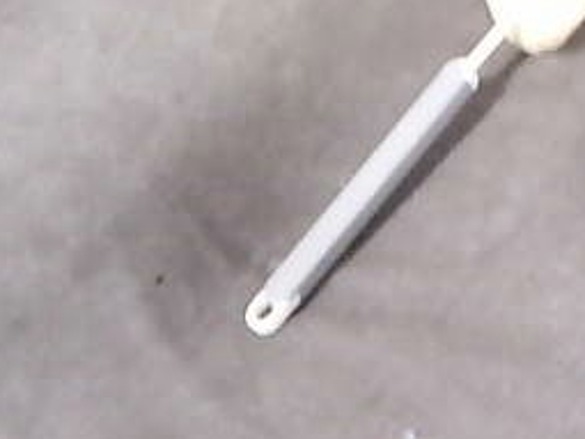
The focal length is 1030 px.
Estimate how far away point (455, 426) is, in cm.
43.2
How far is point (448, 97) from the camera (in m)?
0.51
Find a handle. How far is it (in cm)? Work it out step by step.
Position in the image: (333, 230)
Endpoints: (252, 330), (471, 64)
Span in pixels = √((471 − 252)² + (330 − 64)²) = 345 px
Real span ≈ 16.9 cm
Distance from the camera = focal length × real span / span in pixels = 1030 × 16.9 / 345 = 50.5 cm
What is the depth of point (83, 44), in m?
0.62
